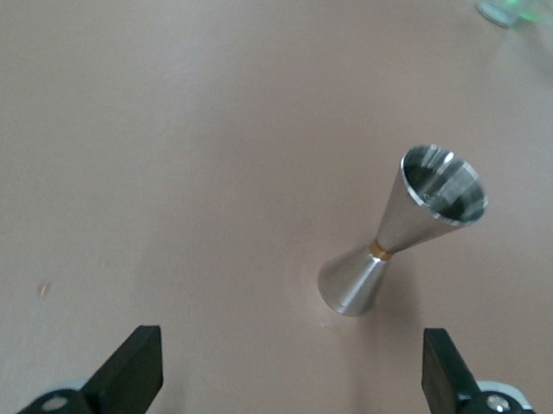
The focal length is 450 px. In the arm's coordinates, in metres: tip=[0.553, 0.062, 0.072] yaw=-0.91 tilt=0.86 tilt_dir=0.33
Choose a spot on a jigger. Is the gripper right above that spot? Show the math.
Jigger: at (403, 232)
Spot straight below the gripper: (246, 393)
Error right in the image ~ 0.058 m
Error up in the image ~ 0.062 m
Image right, in the arm's axes = (cos(yaw), sin(yaw)) = (cos(-0.91), sin(-0.91)) = (0.614, -0.790)
Image up, in the arm's axes = (-sin(yaw), cos(yaw)) = (0.790, 0.614)
Move = error right * image right + error up * image up = 0.058 * (0.614, -0.790) + 0.062 * (0.790, 0.614) = (0.085, -0.008) m
Goal = tip + move = (0.553, 0.062) + (0.085, -0.008) = (0.638, 0.054) m
Length of the move = sqrt(0.085**2 + (-0.008)**2) = 0.085 m
Lined up (within 0.02 m)? 0.085 >= 0.02, so no
